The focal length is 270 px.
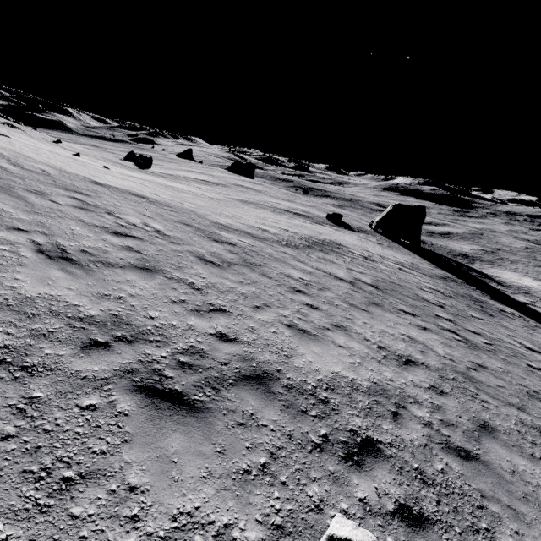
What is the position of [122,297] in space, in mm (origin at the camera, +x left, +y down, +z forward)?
(3094, 573, 5641)

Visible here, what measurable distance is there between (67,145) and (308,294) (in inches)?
1709

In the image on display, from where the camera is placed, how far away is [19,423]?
2996mm

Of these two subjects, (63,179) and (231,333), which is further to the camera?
(63,179)

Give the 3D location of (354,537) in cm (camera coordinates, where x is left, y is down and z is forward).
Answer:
(-87, 276, 279)

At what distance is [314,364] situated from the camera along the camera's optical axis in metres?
6.24

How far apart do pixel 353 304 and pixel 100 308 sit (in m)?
8.77

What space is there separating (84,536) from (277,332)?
16.1ft

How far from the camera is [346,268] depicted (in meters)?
16.1

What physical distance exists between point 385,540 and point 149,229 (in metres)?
10.0

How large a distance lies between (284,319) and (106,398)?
15.9ft

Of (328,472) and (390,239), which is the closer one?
(328,472)

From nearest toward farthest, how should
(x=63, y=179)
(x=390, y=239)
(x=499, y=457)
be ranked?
(x=499, y=457)
(x=63, y=179)
(x=390, y=239)

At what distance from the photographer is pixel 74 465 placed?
9.45 feet

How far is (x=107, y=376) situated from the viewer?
3938 millimetres

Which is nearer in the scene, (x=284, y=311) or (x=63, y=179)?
(x=284, y=311)

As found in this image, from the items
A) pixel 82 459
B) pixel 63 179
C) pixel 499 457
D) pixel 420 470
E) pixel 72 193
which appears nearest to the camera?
pixel 82 459

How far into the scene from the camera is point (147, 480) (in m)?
3.04

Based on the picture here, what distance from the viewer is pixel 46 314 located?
441cm

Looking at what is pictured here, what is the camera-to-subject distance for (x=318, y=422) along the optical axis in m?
4.83

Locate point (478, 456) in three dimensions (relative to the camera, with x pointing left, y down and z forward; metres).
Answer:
(-4.28, 3.85, 5.58)

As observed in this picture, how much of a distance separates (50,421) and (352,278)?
1330 cm

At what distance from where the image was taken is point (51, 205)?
8.19 m
